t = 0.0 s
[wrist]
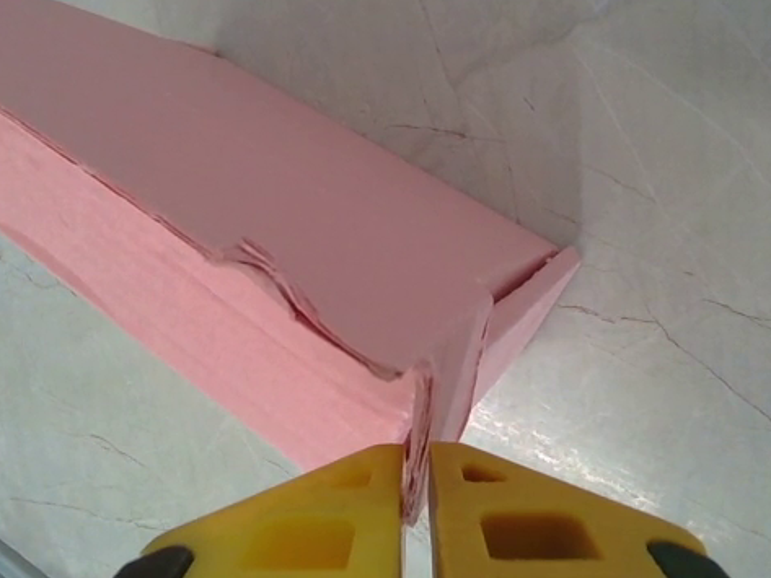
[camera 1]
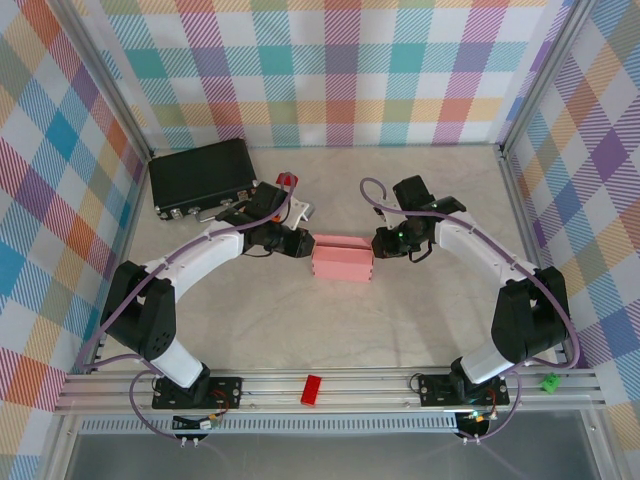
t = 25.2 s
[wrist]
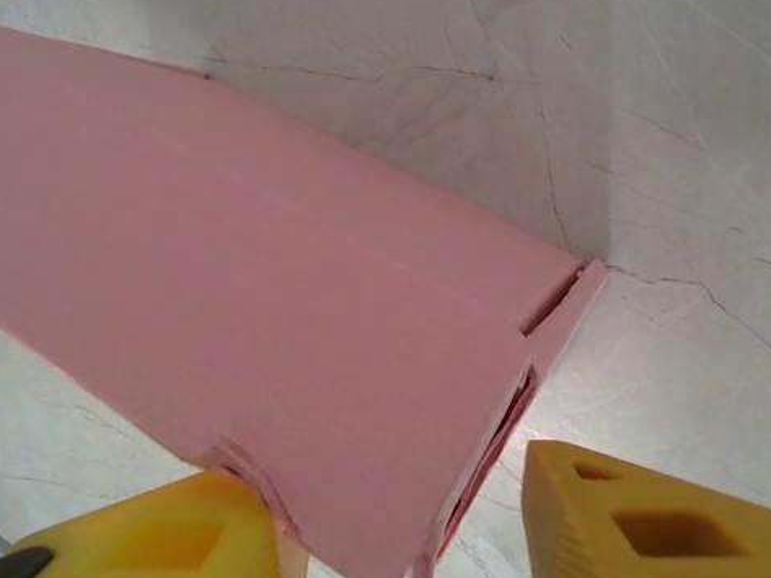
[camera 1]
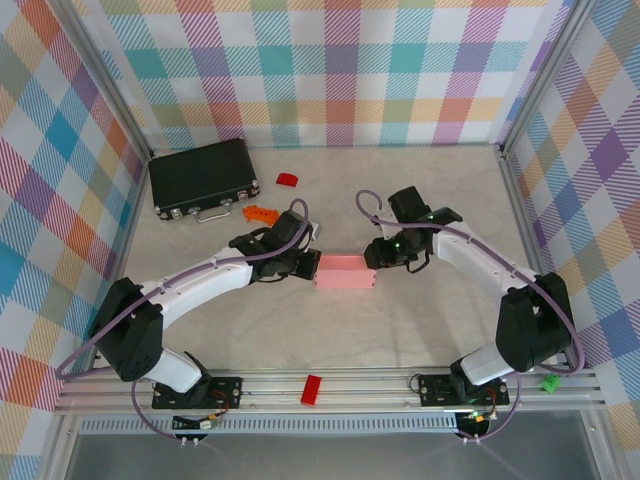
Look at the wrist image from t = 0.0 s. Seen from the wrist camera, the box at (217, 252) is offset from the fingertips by 30 mm to the left.
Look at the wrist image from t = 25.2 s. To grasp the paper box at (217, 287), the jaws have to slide left.
